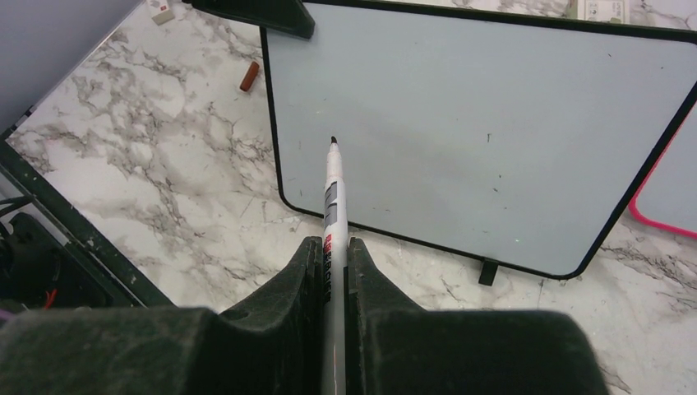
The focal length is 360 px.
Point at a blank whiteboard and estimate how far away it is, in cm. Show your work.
Position in the image: (497, 115)
Opposite edges: (271, 119), (655, 158)
Size in the image = sqrt((655 - 271)^2 + (158 - 119)^2) = 386 px
Physical size ≈ 29.9 cm
Distance from the camera = focal length * physical size / size in the image = 360 * 29.9 / 386 = 27.9 cm
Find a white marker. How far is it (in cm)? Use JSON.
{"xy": [334, 189], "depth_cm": 16.0}
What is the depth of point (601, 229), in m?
0.276
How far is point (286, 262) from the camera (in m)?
0.397
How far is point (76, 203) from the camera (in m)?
0.469
